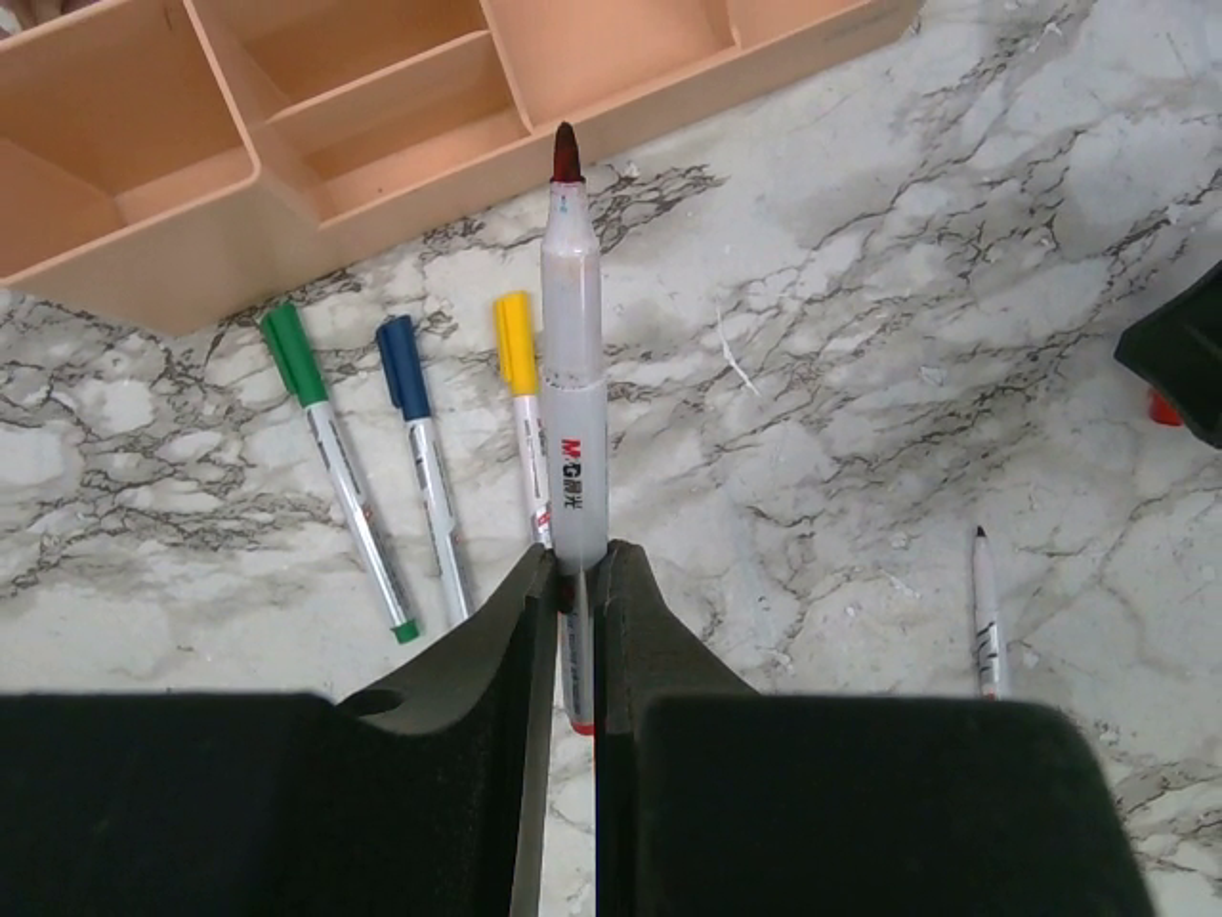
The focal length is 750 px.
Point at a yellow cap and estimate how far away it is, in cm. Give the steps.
Position in the image: (516, 342)
Endpoints: (510, 295), (521, 394)
Span in the image = sqrt((521 - 510)**2 + (394 - 295)**2) = 100 px
True span ~ 3.9 cm
Distance = focal length * true span / span in the image = 750 * 3.9 / 100 = 29.2 cm
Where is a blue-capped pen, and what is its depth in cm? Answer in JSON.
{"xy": [396, 335], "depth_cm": 29.0}
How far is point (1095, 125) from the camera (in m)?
0.30
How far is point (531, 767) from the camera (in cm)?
10.2
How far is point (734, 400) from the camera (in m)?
0.30
